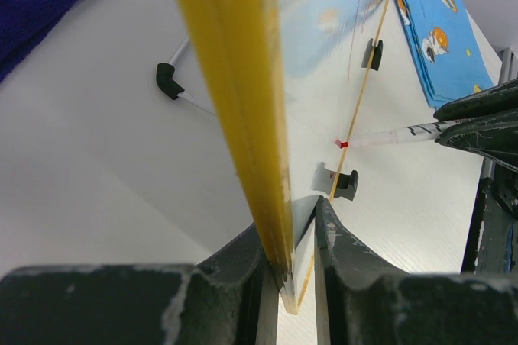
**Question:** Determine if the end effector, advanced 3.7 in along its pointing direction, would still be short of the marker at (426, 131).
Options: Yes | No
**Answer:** No

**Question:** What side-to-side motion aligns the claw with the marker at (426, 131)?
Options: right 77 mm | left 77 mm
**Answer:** right 77 mm

